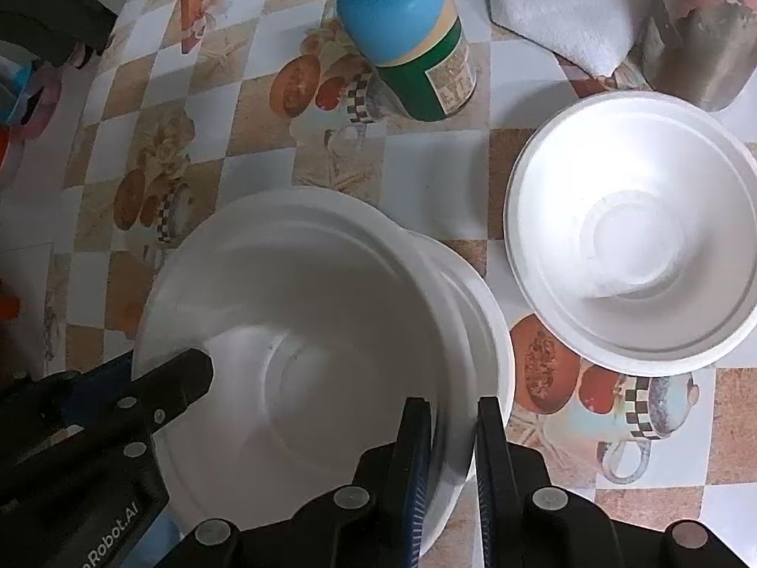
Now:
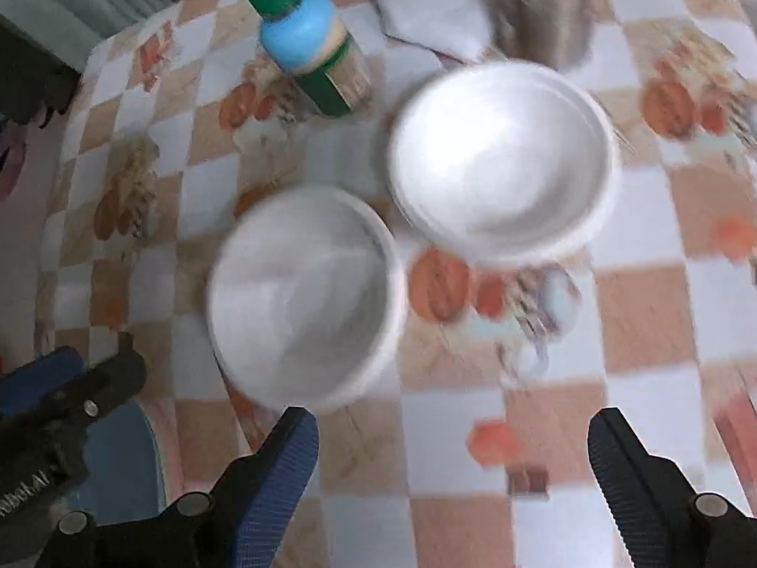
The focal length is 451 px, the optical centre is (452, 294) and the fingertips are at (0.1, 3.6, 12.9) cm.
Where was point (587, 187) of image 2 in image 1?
[734, 274]
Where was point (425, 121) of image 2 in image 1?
[556, 153]
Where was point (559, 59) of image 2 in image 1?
[707, 95]
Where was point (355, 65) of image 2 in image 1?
[460, 61]
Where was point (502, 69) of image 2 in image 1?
[653, 102]
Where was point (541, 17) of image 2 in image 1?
[710, 46]
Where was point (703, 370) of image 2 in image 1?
out of view
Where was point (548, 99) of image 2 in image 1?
[702, 151]
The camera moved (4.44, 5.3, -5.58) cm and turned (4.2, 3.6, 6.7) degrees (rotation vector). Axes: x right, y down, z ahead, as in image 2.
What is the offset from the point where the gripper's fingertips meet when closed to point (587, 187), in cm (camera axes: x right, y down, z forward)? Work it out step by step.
Match in image 1: (734, 274)
Lens distortion: too large to triangulate
Depth ≈ 25.5 cm
Right of the camera ≈ 8.1 cm
Down from the camera ≈ -6.4 cm
From the fingertips = (right, down, depth) − fingertips = (8.1, -6.4, 25.5) − (0.1, 3.6, 12.9) = (8.0, -10.0, 12.6) cm
Between the fingers? no
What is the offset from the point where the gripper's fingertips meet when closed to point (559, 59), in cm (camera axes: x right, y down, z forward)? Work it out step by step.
Match in image 1: (707, 95)
Lens distortion: too large to triangulate
Depth ≈ 27.8 cm
Right of the camera ≈ 7.4 cm
Down from the camera ≈ -16.4 cm
From the fingertips = (right, down, depth) − fingertips = (7.4, -16.4, 27.8) − (0.1, 3.6, 12.9) = (7.3, -20.0, 14.9) cm
Between the fingers? no
